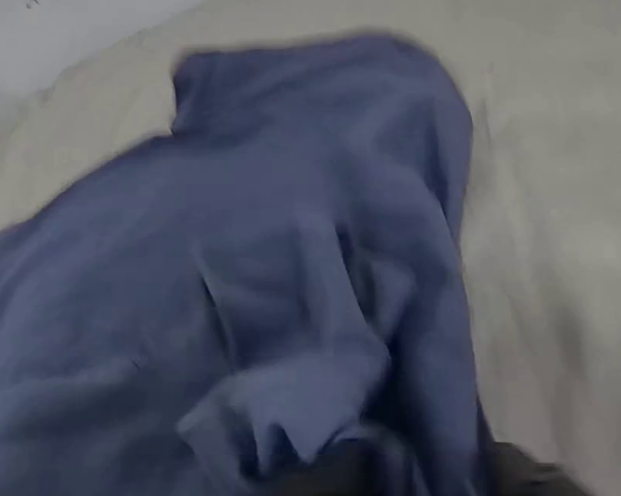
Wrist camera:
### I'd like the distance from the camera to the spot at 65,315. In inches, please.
11.4

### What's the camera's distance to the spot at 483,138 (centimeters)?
24.0

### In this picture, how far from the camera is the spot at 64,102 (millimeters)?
806

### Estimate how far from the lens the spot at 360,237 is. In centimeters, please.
21.4

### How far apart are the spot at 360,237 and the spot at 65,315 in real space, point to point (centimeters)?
22.4

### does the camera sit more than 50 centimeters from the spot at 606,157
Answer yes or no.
No

